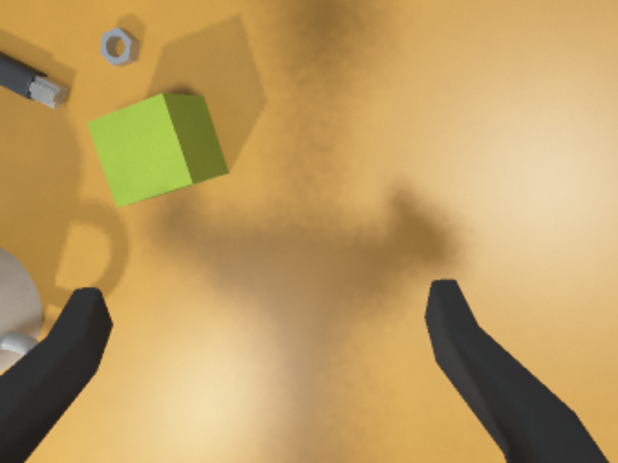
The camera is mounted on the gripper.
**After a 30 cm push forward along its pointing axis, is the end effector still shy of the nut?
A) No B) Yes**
A) No

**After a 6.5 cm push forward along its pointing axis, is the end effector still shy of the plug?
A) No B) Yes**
B) Yes

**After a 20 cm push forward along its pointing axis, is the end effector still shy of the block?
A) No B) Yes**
A) No

